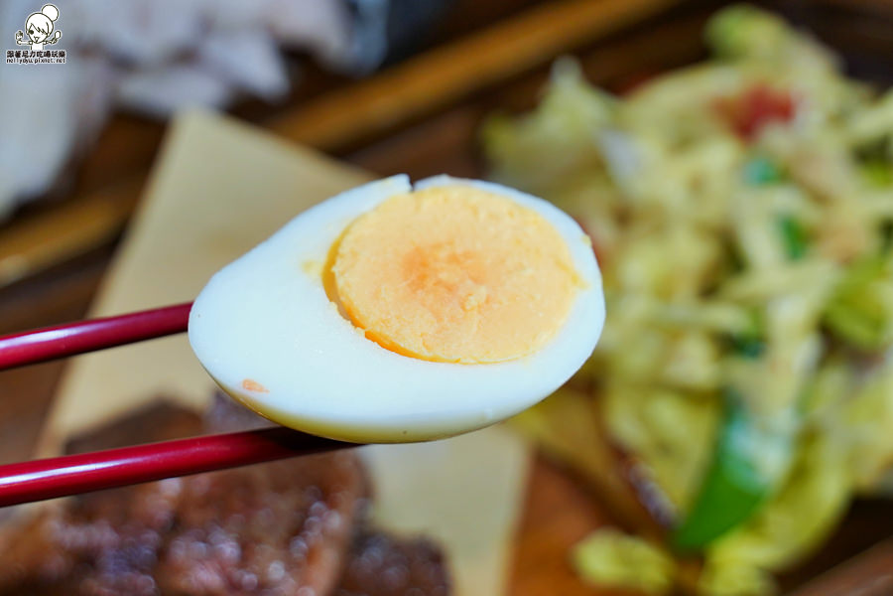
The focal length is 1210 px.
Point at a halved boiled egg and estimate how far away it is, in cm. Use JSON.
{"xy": [403, 310], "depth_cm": 15.0}
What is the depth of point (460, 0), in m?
0.339
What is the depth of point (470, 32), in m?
0.330
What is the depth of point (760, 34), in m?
0.312
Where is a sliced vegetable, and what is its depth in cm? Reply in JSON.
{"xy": [727, 481], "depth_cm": 24.6}
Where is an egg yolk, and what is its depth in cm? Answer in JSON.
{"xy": [453, 276], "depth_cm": 15.3}
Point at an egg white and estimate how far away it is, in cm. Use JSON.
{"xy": [355, 369], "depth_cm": 14.6}
